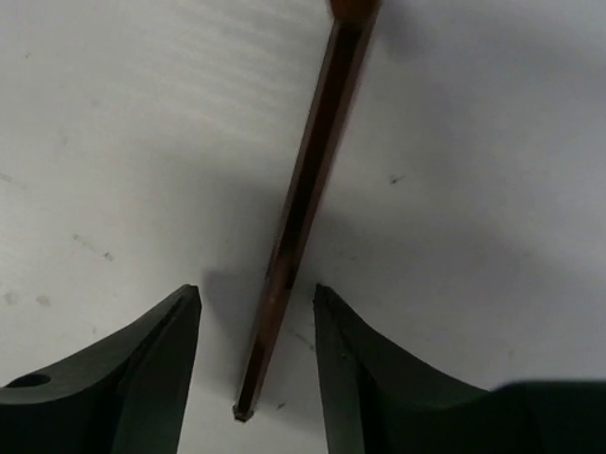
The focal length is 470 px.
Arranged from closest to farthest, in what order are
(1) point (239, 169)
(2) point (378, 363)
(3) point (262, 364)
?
(2) point (378, 363) < (1) point (239, 169) < (3) point (262, 364)

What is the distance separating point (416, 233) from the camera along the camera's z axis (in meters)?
0.131

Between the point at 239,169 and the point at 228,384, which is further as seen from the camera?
the point at 228,384

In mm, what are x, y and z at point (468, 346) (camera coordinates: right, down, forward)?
(51, 37, 148)

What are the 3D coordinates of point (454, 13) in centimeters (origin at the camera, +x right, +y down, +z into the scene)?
(3.2, -4.5, 10.3)

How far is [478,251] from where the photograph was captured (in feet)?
0.429

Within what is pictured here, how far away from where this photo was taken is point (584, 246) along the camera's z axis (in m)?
0.125

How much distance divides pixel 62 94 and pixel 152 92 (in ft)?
0.091

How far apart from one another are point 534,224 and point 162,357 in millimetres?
97

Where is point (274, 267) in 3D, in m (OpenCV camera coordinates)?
(-0.009, 0.012, 0.143)

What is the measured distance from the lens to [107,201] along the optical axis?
0.145m

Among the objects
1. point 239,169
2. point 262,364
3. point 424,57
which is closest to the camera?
point 424,57

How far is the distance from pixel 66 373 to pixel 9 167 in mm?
98

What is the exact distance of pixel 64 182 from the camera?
144 mm

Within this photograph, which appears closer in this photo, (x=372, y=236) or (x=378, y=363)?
(x=378, y=363)

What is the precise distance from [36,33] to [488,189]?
4.87 inches

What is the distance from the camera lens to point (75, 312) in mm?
174

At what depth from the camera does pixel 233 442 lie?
197 mm

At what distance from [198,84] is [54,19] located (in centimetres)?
4.0

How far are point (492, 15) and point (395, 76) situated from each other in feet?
0.074

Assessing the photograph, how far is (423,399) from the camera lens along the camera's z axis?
66 millimetres

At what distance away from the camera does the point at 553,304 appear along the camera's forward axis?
13.5 centimetres

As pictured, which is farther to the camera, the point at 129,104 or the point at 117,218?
the point at 117,218
